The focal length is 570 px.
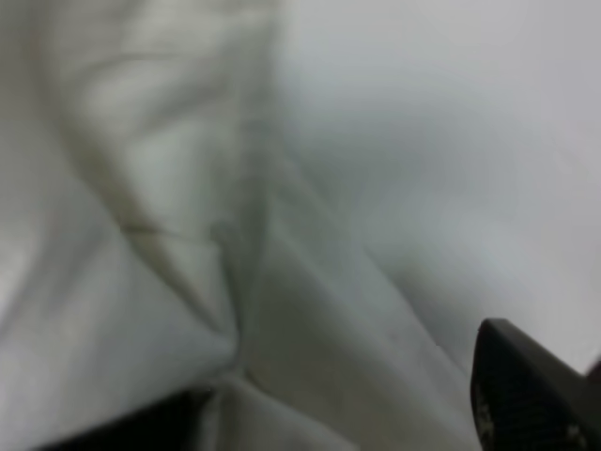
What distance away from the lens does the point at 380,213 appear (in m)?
0.221

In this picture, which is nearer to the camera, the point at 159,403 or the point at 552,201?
the point at 159,403

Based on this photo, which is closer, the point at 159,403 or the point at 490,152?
the point at 159,403

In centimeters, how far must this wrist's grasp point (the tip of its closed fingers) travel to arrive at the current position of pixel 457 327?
12.0

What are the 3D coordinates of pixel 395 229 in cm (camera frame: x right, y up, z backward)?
(3.5, 0.0, -22.3)

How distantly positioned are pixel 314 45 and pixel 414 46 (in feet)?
0.164

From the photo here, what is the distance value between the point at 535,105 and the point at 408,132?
7.9cm

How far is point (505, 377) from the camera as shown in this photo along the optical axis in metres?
0.103

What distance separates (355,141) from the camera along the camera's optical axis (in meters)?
0.221

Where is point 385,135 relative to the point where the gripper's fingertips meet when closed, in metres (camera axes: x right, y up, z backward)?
(0.028, 0.067, -0.104)

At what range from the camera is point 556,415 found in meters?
0.087

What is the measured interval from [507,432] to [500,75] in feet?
0.672

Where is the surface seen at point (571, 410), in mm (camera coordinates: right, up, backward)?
(40, -27, -87)

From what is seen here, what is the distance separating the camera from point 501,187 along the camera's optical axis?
254mm

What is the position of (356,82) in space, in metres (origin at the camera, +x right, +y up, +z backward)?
(0.020, 0.058, -0.225)

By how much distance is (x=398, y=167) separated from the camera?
0.228 metres

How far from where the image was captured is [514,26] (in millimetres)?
274

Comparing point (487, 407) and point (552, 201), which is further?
point (552, 201)

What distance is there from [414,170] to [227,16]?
9.3 cm

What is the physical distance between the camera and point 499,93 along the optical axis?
263 millimetres

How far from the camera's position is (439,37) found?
0.252 m

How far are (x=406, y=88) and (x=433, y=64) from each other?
0.069 feet

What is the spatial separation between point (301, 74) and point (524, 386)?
0.150 metres

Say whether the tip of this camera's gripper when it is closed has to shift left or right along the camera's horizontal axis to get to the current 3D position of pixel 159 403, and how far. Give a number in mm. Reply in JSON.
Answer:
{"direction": "left", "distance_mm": 28}

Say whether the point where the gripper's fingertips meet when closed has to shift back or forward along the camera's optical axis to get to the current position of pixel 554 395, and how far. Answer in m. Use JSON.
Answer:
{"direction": "back", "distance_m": 0.033}
